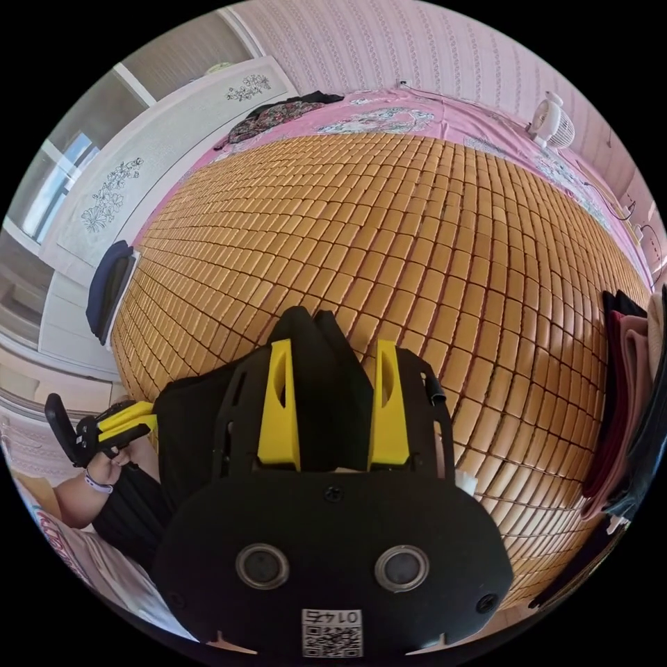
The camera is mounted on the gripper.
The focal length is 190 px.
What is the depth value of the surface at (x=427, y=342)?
16.6 centimetres.

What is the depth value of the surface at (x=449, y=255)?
18.3 centimetres.

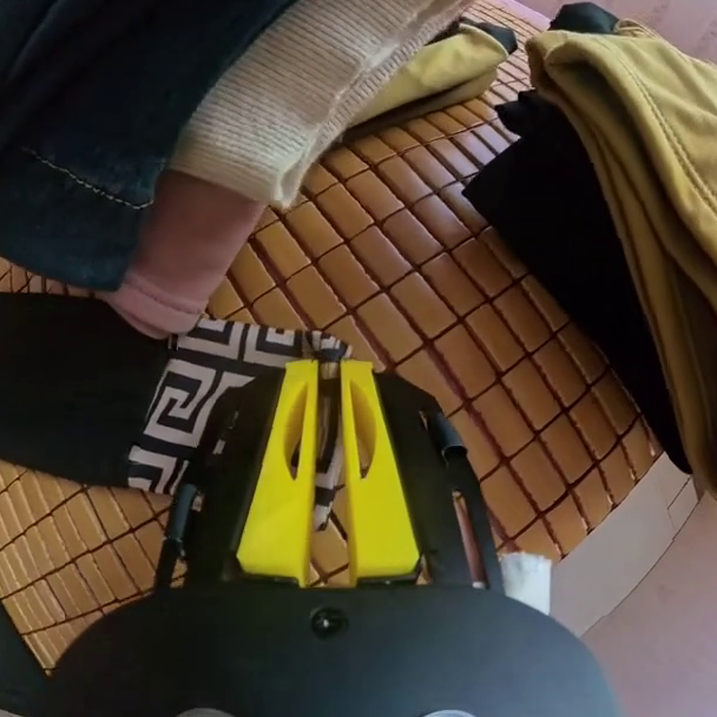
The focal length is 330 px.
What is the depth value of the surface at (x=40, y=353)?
17.8 centimetres.

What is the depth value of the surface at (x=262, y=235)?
19.8 centimetres.

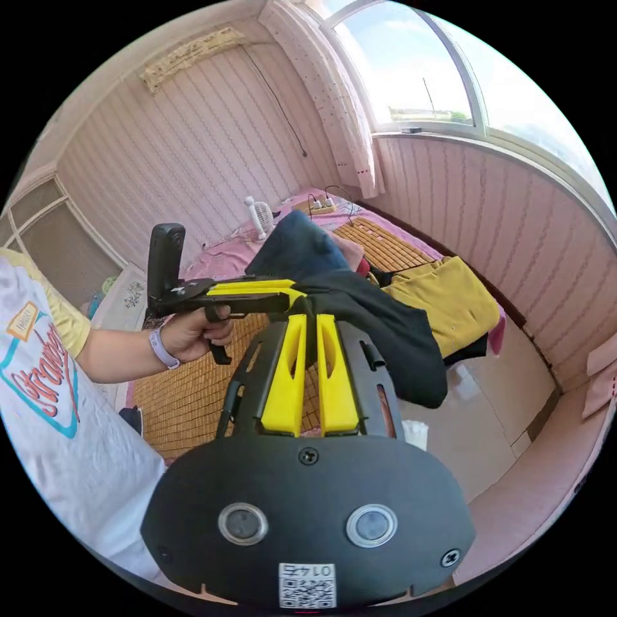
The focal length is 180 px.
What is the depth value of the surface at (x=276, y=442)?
4.7 centimetres.

